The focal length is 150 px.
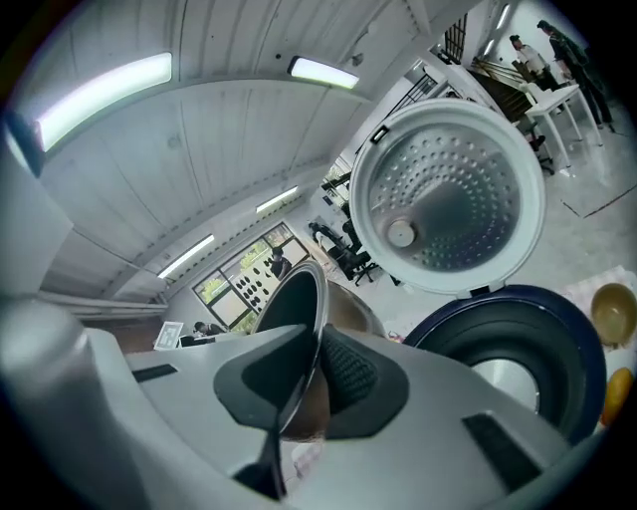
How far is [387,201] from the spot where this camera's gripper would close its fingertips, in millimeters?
202

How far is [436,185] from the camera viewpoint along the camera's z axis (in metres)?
0.155

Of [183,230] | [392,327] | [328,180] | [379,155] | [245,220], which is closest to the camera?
[379,155]

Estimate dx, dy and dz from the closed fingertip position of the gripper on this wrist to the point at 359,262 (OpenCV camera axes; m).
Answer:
(0.791, 0.126, 2.613)

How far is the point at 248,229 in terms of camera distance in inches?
172.62

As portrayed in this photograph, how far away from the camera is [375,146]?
16.8 cm

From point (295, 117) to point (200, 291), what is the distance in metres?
4.611

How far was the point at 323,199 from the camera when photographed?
5296 mm

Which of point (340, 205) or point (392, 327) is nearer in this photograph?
point (392, 327)

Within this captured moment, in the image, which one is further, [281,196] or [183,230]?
[281,196]

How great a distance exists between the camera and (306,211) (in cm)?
511.5

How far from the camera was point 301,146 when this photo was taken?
105.30 inches

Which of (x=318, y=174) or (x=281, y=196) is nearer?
(x=281, y=196)

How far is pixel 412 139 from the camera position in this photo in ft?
0.466

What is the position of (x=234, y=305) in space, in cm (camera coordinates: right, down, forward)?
(-234.6, 148.5, 381.0)

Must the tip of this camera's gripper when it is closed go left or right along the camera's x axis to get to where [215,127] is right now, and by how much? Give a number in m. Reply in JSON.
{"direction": "left", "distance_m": 1.118}

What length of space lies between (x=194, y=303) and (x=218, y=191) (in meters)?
3.203

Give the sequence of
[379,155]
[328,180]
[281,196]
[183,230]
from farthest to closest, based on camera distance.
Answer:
[328,180], [281,196], [183,230], [379,155]

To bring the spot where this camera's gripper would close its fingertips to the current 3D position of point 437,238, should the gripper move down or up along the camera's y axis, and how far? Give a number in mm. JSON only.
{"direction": "up", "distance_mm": 74}

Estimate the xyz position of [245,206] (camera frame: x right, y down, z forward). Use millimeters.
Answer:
(-1504, -963, 2892)

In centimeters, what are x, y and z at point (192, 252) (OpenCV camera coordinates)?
(-230.1, -0.5, 230.6)

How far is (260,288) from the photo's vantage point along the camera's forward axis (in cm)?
433.1

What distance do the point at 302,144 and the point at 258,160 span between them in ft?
3.276

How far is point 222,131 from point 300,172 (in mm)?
2168

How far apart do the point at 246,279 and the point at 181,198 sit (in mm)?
3046

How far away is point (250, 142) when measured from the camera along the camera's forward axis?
176.5 centimetres

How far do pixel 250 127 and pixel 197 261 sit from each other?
3.601m
